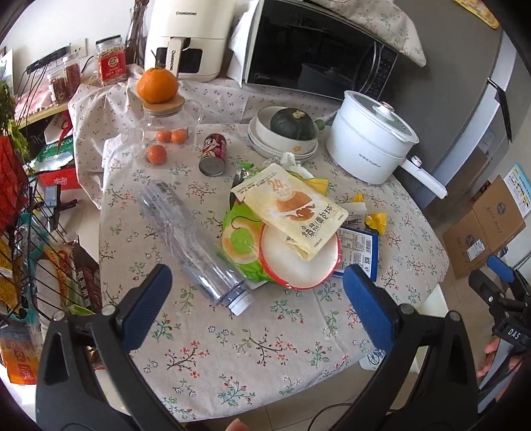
### Which of the orange near [156, 84] and the floral tablecloth near [239, 358] is at the front, depth-wise?
The floral tablecloth.

### From this vantage point, how far off is the yellow bread packet near [292, 205]?
Roughly 27 cm.

### Estimate the camera's range to the red-rimmed white lid near [297, 262].
Roughly 26 cm.

### What's the camera depth reading for the green wrapper near [237, 238]?
Roughly 29 cm.

### Am I right that the red can near [214, 154] is wider than 3 cm?
Yes.

